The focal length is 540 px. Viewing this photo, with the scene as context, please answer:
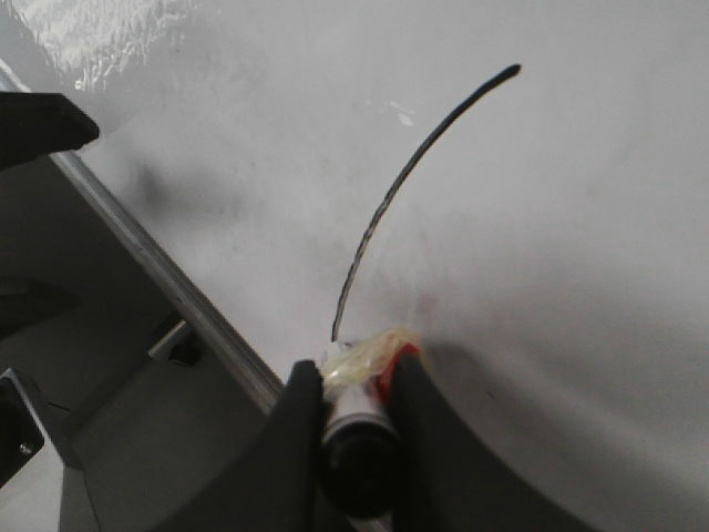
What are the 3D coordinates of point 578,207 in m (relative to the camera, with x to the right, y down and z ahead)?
(0.060, -0.013, 0.149)

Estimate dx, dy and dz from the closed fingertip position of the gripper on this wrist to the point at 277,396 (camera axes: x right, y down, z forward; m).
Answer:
(-0.038, 0.032, 0.129)

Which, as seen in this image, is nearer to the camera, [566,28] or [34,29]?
[566,28]

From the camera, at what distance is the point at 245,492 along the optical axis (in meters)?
0.068

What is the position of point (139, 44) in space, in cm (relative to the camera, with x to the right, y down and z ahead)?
(-12.4, -11.8, 30.9)

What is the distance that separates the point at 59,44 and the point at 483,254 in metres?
0.365

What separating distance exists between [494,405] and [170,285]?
0.649 ft

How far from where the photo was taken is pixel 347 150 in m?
0.205

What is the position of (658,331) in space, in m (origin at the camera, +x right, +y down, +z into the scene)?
(0.076, 0.020, 0.139)

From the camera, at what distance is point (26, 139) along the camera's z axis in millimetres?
173

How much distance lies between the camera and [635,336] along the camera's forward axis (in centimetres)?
14.3

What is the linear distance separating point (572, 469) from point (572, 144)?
0.305ft

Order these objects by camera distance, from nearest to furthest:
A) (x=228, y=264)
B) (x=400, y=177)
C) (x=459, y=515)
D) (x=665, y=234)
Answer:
(x=459, y=515)
(x=665, y=234)
(x=400, y=177)
(x=228, y=264)

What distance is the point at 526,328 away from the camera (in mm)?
163

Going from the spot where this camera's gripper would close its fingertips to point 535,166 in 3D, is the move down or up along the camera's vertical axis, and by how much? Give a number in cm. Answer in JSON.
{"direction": "up", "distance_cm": 5.7}

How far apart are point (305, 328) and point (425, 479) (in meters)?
0.163

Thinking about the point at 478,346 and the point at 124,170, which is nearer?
the point at 478,346

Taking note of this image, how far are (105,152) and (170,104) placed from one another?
8.8 centimetres

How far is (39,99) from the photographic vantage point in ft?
0.529

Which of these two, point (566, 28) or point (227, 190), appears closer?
point (566, 28)

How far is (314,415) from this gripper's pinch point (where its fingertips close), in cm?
3.0

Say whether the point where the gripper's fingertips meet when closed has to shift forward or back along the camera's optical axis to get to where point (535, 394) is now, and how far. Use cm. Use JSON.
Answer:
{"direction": "forward", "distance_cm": 4.7}

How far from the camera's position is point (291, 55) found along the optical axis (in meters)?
0.220

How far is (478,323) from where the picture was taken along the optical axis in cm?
17.5

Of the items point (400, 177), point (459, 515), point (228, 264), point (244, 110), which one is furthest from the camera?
point (228, 264)

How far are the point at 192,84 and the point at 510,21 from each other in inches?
6.83

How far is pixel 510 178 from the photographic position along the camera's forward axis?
0.161 meters
